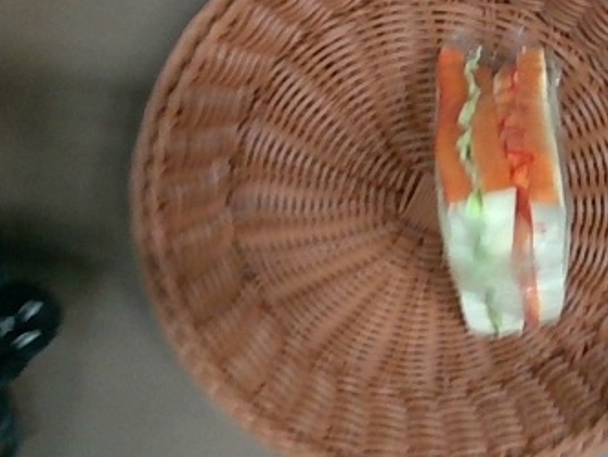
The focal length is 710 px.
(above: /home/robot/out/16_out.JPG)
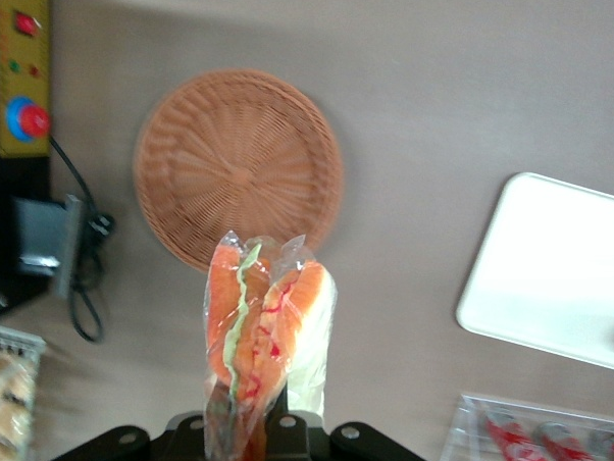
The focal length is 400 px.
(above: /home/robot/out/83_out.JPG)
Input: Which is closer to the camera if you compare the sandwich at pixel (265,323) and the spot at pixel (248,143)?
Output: The sandwich at pixel (265,323)
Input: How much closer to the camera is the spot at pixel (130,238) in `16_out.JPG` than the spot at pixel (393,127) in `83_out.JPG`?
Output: 6.8 inches
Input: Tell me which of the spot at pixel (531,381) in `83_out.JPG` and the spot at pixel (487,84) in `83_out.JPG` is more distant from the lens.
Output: The spot at pixel (531,381) in `83_out.JPG`
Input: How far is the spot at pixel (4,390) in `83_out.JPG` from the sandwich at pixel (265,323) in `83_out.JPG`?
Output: 28.4 inches
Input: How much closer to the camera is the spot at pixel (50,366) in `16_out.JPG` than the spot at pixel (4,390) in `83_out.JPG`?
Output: 8.0 inches
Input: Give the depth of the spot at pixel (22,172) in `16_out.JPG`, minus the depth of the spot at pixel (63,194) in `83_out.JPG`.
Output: -8.3 inches
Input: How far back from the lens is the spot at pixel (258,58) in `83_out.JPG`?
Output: 22.5 inches
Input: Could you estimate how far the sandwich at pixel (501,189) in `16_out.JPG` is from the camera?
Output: 9.8 inches
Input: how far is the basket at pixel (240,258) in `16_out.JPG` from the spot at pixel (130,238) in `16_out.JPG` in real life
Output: 2.6 inches
